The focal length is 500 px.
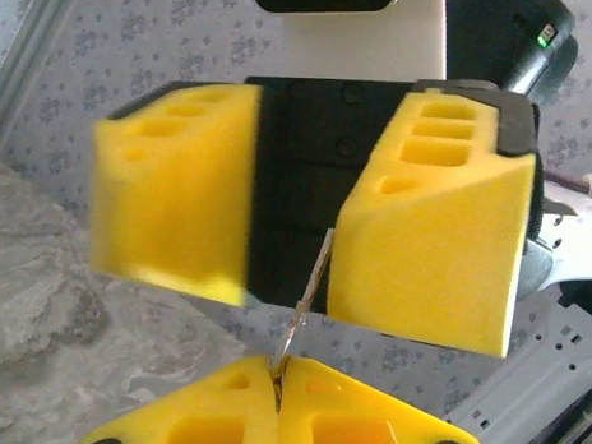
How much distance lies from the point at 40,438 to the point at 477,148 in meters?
0.460

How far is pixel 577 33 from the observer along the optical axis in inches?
26.59

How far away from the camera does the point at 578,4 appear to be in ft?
2.193

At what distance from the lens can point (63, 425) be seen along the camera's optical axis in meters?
0.444

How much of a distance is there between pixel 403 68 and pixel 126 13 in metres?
0.746

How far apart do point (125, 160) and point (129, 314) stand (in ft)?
1.989

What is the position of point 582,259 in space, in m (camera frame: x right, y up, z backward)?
(0.180, -0.023, -0.323)

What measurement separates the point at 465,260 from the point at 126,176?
0.053 m

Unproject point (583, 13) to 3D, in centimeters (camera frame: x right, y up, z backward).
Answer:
(38.3, 27.8, -67.0)

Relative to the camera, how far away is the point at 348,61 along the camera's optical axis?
0.150 m

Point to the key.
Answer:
(305, 300)

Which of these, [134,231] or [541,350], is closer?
[134,231]

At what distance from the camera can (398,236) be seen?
6.9cm

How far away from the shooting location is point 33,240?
0.651 meters

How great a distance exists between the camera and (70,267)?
652mm

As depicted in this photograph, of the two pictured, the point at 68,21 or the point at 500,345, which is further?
the point at 68,21

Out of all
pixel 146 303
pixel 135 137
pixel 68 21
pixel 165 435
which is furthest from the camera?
pixel 68 21

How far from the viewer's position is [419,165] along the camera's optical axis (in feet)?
0.261
